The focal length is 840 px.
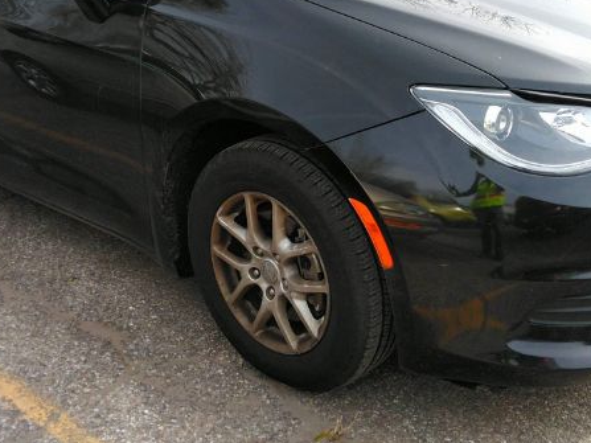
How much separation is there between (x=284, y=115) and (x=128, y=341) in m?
1.12

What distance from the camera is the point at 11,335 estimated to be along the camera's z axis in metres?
3.01

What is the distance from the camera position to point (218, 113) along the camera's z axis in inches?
96.2

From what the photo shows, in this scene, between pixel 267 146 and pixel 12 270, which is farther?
pixel 12 270

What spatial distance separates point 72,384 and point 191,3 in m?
1.26

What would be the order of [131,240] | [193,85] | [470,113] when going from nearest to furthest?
1. [470,113]
2. [193,85]
3. [131,240]

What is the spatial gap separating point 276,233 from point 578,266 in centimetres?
84

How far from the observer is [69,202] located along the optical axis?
3.13m

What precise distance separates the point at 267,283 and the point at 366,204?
0.48 meters

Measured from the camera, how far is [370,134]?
2.13 meters

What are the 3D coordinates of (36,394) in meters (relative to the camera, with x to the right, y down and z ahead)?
(-0.81, 0.54, 2.68)

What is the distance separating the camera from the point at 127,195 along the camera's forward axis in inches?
113

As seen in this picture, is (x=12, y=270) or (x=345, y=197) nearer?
(x=345, y=197)

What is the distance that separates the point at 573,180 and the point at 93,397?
1.58m

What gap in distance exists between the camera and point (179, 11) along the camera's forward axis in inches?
99.6

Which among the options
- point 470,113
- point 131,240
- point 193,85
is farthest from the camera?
point 131,240

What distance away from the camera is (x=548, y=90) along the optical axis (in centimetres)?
208

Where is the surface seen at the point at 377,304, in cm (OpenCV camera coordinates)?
(22, 22, 226)

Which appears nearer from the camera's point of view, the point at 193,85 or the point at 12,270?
the point at 193,85

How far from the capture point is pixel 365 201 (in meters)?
2.19

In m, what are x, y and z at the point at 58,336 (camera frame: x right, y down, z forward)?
(-0.83, 0.40, 2.99)

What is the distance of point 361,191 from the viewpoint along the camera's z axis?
2.20m

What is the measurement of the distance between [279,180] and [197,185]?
1.23 ft
